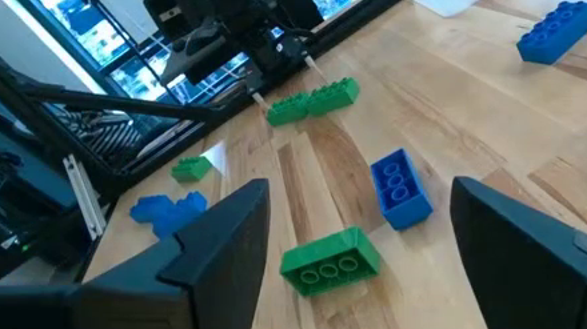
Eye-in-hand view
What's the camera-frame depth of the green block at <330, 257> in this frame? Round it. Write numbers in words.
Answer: thirty centimetres
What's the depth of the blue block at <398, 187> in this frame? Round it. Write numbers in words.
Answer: thirty-two centimetres
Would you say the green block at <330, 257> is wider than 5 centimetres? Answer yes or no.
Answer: no
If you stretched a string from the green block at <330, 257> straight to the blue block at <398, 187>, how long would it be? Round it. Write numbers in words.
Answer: seven centimetres
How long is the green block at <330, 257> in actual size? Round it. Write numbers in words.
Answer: seven centimetres
